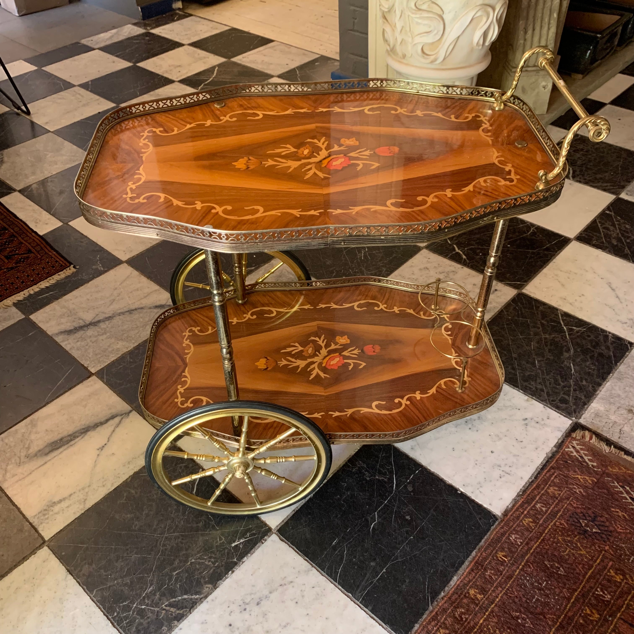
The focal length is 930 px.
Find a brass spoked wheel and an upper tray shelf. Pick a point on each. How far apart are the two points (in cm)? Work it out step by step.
Brass spoked wheel: pixel (239, 459), depth ≈ 140.5 cm
Upper tray shelf: pixel (314, 166), depth ≈ 132.3 cm
Offset in the image plane ≈ 44.2 cm
Depth offset = 140.5 - 132.3 = 8.2 cm
Distance = √(offset in the image plane² + depth offset²) = √(44.2² + 8.2²) = 45.0 cm
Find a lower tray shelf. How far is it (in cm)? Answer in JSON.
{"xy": [324, 359], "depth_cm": 158.3}
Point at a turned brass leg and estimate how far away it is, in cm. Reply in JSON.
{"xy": [222, 330], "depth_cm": 134.9}
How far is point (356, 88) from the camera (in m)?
1.477
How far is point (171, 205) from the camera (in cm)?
124.4
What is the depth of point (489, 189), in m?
1.273
